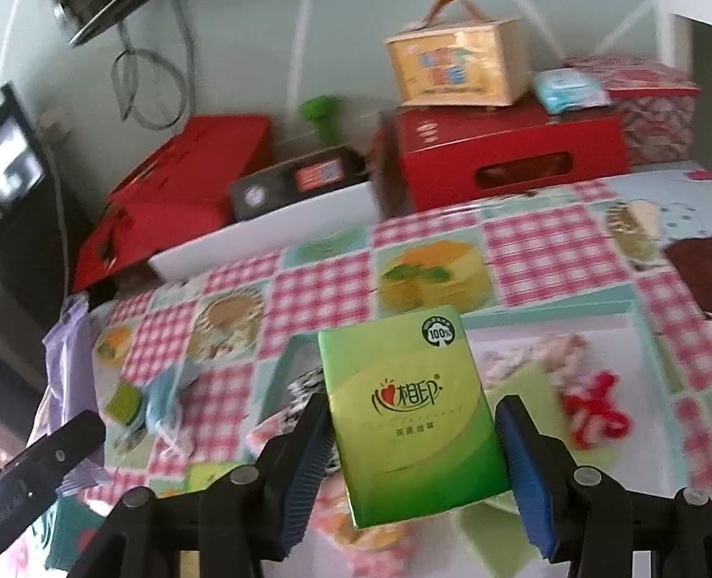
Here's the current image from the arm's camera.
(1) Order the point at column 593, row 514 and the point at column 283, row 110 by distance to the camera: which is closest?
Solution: point at column 593, row 514
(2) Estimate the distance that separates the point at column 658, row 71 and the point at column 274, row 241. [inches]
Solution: 28.1
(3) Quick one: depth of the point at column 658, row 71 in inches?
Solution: 17.0
